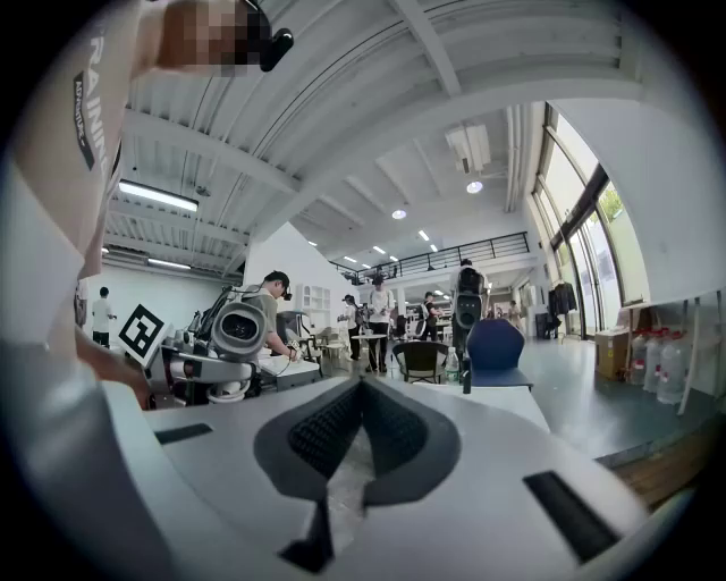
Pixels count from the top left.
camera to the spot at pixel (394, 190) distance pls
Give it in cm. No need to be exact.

628 centimeters

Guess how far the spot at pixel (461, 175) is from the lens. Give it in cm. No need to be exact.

495 centimeters

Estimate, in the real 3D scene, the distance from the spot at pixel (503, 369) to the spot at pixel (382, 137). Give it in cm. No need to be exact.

211 centimeters

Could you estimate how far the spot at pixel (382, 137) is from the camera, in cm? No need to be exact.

117 centimeters

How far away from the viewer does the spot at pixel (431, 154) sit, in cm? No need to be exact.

440 centimeters

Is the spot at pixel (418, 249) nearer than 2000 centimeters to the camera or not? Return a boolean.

true

